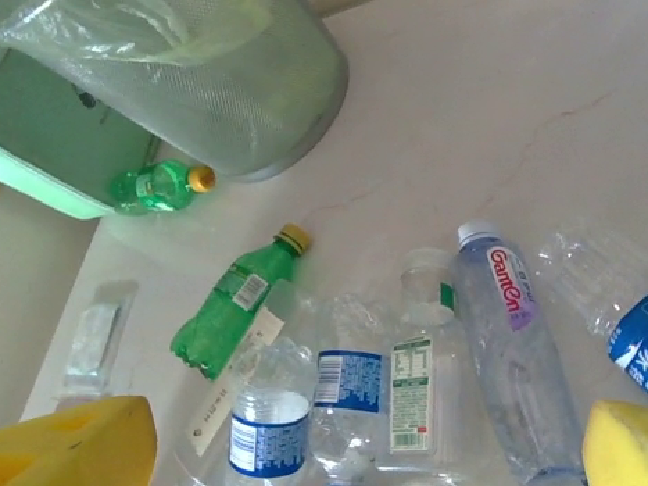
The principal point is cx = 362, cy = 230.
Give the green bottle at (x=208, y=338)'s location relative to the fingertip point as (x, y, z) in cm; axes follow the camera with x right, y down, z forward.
(-13.6, 6.0, 38.3)
